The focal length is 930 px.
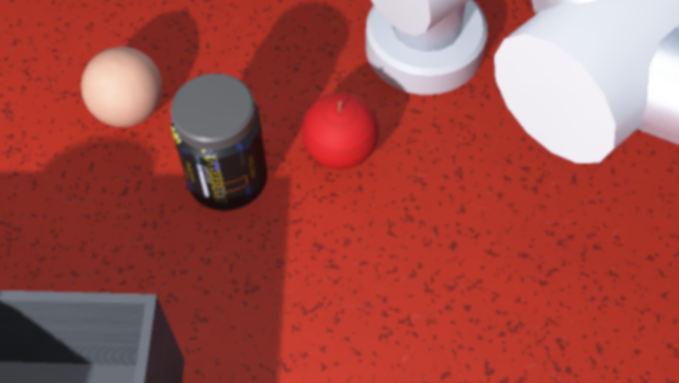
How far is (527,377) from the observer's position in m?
0.679

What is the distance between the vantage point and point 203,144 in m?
0.663

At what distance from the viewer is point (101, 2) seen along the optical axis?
0.861 metres

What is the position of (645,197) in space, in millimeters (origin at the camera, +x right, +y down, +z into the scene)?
(245, 5, 752)

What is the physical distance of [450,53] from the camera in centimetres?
78.2

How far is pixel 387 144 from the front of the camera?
0.779 m

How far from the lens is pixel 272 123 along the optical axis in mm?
791

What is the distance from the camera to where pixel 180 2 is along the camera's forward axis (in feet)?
2.823

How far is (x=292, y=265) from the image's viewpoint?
724mm

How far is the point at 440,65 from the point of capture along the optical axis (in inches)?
30.57

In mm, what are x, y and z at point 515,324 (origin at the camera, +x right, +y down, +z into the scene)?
(131, 99, 699)

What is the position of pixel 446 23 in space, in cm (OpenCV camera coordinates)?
(8.7, -13.7, 75.7)
